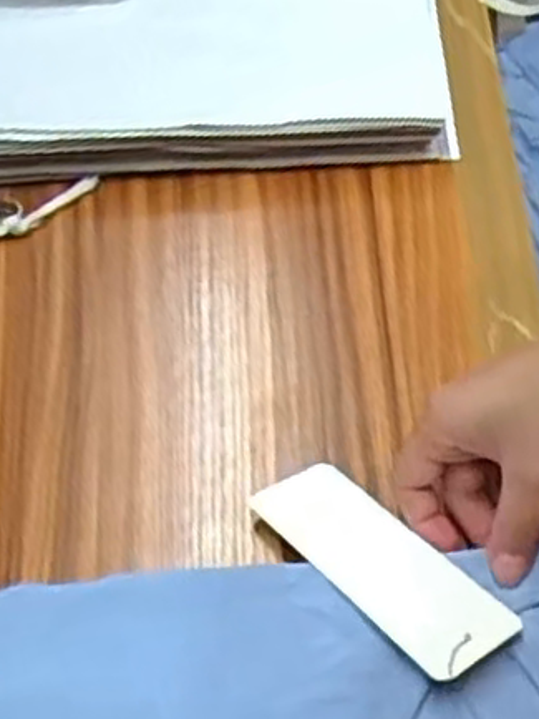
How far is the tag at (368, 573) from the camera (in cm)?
45.7
